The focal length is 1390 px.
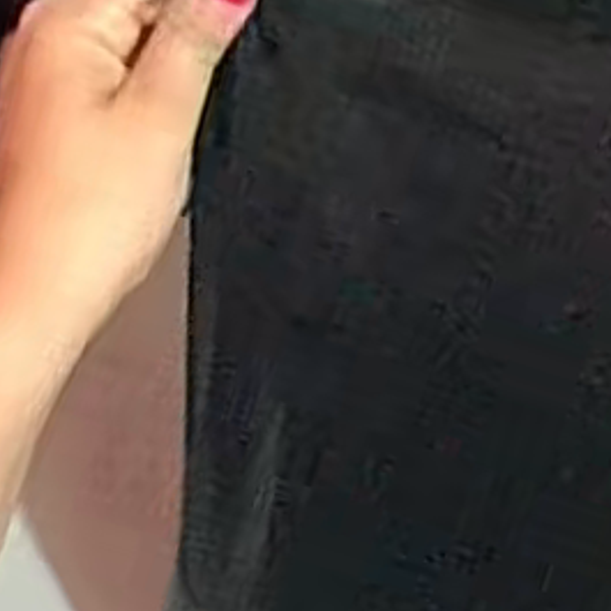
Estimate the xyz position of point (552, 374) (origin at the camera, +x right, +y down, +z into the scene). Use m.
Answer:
(0.090, 0.025, 0.504)

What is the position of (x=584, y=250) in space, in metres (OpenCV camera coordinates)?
(0.095, -0.019, 0.474)

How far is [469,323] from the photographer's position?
50.4cm

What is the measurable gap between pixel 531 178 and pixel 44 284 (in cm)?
16.5

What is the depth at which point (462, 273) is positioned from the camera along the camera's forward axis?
1.617 ft

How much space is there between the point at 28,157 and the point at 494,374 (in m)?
0.193

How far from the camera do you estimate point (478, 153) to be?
1.515 feet

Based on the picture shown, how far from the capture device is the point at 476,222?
48.0 centimetres

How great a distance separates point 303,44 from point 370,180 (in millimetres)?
57

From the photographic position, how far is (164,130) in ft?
1.348

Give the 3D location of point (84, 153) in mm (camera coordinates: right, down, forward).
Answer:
(-61, -42, 403)

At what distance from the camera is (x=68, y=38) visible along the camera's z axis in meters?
0.410

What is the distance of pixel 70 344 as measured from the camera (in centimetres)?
40.1

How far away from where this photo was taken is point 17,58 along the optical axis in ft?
1.353

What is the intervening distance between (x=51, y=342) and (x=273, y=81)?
11.2 cm

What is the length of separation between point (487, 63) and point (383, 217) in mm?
70

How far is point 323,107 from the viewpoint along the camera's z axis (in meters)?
0.454
